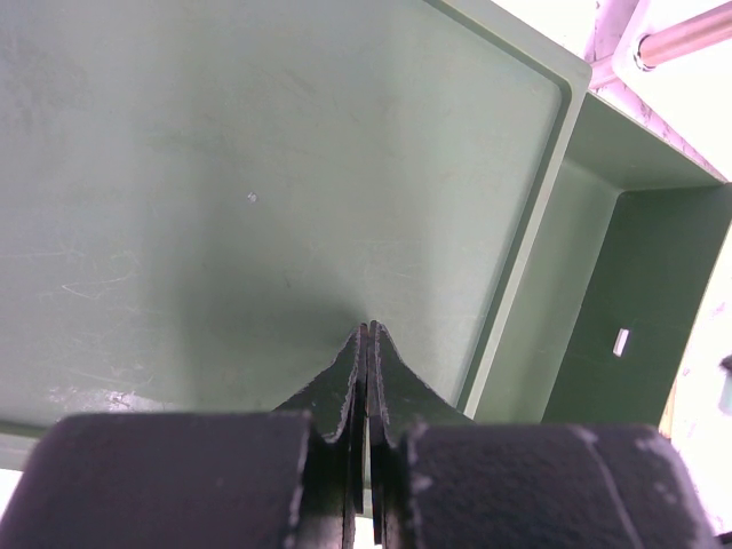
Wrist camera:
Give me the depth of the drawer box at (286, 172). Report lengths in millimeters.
137
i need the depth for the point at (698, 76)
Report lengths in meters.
0.394
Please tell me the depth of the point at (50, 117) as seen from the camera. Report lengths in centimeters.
11.5
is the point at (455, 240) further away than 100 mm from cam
Yes.
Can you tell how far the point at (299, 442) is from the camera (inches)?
1.4
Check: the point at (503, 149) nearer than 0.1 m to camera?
No.
